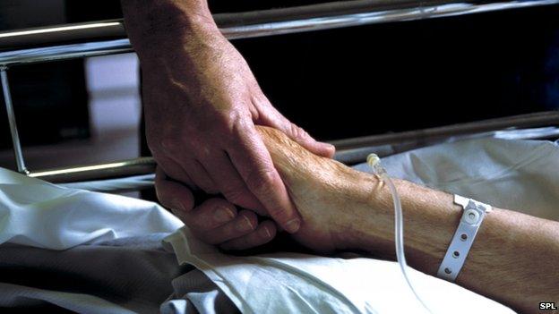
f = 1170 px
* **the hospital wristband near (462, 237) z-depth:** 34.8 inches.
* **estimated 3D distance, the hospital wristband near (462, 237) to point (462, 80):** 14.5 inches.
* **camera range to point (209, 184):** 34.6 inches.
